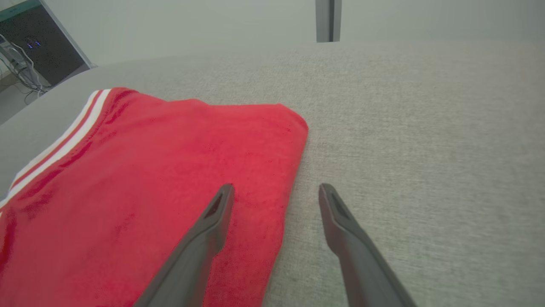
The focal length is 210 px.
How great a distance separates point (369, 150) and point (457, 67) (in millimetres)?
150

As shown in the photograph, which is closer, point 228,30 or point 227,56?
point 227,56

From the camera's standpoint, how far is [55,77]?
142.7cm

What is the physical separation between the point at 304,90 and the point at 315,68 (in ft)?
0.16

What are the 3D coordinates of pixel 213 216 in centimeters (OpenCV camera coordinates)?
(-2.3, 1.8, 8.3)

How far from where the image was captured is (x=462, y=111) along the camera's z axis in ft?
0.52

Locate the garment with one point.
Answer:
(149,188)

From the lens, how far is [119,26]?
0.73 m

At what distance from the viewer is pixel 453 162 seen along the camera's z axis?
5.18 inches

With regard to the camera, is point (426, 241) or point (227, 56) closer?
point (426, 241)

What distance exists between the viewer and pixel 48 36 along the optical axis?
1309mm

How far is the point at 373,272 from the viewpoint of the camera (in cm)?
6.4

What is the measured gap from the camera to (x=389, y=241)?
0.11 metres

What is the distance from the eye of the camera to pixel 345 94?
7.59 inches

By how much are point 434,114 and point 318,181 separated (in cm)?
11.0

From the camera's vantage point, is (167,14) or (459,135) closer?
(459,135)

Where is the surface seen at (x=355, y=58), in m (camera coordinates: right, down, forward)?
(0.095, -0.128, 0.236)

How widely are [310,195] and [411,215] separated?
58mm
